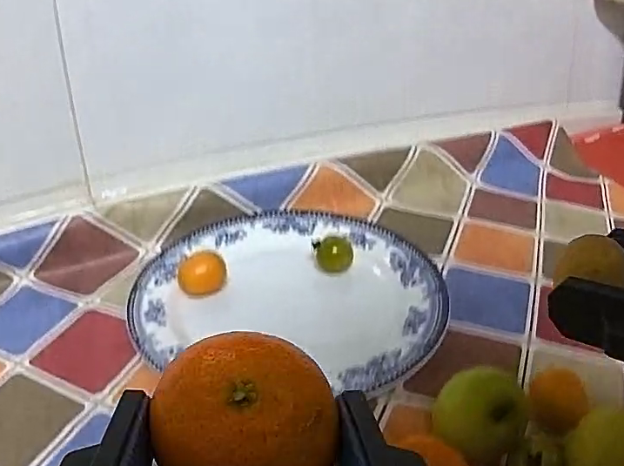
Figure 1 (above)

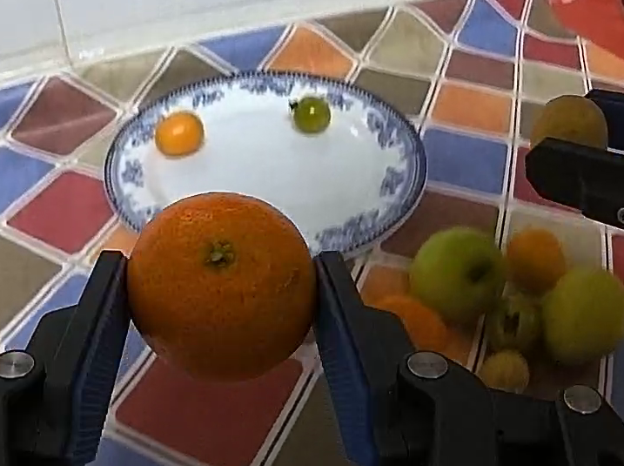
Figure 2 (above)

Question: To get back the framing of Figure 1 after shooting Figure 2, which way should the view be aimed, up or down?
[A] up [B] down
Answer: A

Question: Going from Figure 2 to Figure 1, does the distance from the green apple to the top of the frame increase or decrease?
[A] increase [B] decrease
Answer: A

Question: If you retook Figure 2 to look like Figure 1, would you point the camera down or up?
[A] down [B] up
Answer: B

